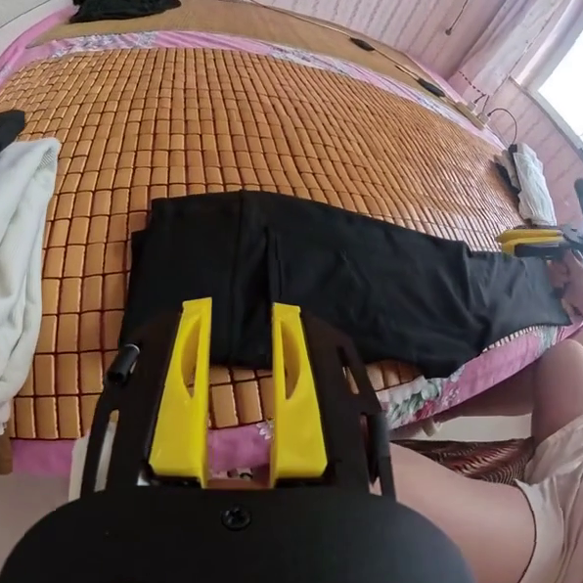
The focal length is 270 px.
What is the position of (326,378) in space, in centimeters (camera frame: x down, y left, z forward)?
(2.7, -1.2, 8.6)

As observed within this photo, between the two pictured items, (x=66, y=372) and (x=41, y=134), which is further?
(x=41, y=134)

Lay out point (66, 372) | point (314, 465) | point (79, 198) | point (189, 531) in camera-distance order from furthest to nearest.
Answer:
point (79, 198)
point (66, 372)
point (314, 465)
point (189, 531)

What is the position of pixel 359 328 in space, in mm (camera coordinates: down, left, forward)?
(34, -65, 259)

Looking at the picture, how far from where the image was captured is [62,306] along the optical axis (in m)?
0.18

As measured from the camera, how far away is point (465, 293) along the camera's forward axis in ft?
1.16

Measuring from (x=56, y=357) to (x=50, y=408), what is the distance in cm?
4.2

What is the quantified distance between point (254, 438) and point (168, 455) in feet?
0.53

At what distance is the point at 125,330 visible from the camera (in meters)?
0.19

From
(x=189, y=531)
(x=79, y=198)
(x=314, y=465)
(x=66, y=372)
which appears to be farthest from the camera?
(x=79, y=198)

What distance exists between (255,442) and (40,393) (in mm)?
179

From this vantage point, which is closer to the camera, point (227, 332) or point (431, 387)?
point (227, 332)

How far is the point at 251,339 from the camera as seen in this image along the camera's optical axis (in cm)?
21.6

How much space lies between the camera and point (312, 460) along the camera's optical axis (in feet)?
0.20

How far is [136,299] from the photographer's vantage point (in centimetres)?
19.6

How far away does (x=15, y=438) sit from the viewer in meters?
0.12

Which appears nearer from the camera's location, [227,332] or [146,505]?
[146,505]

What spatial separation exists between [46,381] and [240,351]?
16.2cm

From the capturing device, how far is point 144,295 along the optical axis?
0.653ft

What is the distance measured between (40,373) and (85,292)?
79 mm

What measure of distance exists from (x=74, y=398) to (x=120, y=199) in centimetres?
20.1

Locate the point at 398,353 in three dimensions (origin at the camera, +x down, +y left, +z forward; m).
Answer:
(0.059, -0.105, 0.255)

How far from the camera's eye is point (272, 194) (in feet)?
0.94
